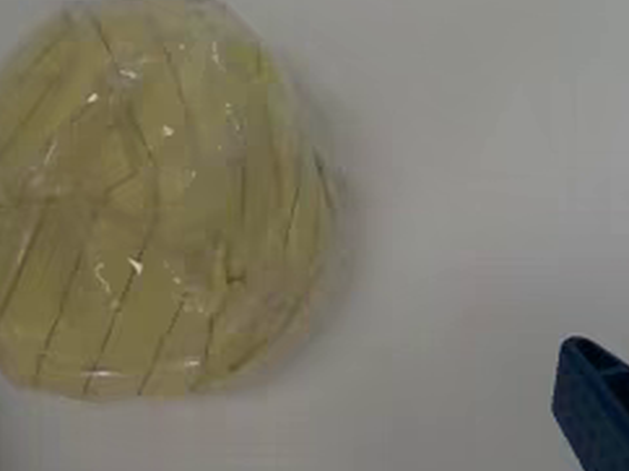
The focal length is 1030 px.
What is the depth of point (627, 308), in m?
0.200
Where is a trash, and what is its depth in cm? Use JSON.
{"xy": [139, 199], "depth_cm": 14.2}
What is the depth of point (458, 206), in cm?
20.5
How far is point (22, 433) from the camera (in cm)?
19.1
